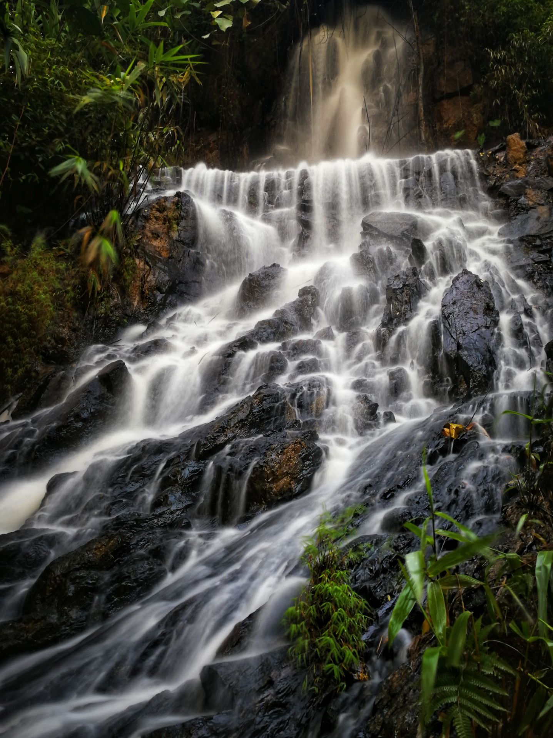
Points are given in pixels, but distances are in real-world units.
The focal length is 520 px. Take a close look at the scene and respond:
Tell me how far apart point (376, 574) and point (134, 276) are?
8201 millimetres

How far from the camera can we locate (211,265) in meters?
11.3

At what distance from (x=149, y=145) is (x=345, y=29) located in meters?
12.4

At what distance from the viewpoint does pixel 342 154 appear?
54.0 feet

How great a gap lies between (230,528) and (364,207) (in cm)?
996

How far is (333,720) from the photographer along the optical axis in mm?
2299

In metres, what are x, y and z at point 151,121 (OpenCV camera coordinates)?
(-2.09, -4.12, 8.67)

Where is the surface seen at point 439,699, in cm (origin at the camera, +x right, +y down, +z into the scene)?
(49, 100, 158)

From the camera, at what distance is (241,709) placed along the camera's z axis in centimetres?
256

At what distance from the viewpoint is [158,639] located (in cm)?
349

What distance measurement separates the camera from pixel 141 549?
4.51 meters

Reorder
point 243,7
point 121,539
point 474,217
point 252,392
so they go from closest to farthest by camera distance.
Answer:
point 121,539, point 252,392, point 474,217, point 243,7

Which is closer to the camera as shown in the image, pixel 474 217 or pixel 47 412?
pixel 47 412

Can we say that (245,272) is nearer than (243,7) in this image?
Yes

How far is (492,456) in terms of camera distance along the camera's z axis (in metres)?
4.28

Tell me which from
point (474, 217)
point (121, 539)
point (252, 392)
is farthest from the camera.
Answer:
point (474, 217)

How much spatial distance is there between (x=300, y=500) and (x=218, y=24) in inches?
492

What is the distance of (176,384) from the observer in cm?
782

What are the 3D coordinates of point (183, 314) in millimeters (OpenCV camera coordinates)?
(-1811, -1064, 10156)

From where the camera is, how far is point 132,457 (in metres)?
5.99

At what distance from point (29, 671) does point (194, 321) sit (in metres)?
7.12

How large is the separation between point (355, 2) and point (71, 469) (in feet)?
59.7

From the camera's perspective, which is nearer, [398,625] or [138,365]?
[398,625]
